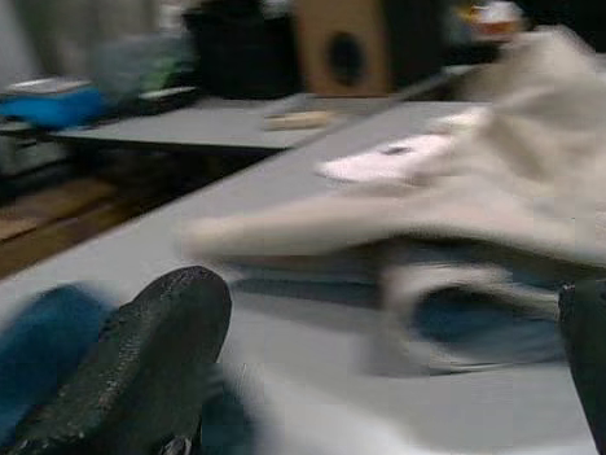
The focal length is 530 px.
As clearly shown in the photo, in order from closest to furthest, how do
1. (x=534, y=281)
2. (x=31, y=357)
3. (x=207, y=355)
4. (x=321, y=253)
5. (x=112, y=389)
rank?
1. (x=112, y=389)
2. (x=207, y=355)
3. (x=31, y=357)
4. (x=534, y=281)
5. (x=321, y=253)

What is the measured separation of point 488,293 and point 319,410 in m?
0.124

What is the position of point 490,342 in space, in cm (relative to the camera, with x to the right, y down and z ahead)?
(11.3, 7.0, 30.7)

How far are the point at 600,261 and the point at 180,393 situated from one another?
0.267 m

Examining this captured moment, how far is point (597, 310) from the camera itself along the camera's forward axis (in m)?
0.079

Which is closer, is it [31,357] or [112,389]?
[112,389]

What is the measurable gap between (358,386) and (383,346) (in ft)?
0.129

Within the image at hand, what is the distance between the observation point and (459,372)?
0.298 metres

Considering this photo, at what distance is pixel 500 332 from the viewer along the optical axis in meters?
0.309

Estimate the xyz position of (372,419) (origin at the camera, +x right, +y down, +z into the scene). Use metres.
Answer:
(0.038, 0.104, 0.278)

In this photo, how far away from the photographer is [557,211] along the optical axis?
30.6cm

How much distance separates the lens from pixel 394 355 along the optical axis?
32.3 centimetres

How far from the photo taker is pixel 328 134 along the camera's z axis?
0.867 m

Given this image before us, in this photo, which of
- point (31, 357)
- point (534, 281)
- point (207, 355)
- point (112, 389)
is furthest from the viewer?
point (534, 281)

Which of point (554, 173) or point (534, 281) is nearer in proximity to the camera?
point (534, 281)

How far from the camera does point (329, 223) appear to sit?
1.137 feet

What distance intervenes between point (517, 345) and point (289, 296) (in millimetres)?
179

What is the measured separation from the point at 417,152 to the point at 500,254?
1.399 feet

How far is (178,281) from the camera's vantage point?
0.091 meters

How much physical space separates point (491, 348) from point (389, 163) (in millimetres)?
408

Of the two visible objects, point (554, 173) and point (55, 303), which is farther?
point (554, 173)

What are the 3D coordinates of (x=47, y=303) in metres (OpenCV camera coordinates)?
(-0.116, 0.035, 0.249)

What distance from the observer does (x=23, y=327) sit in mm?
238
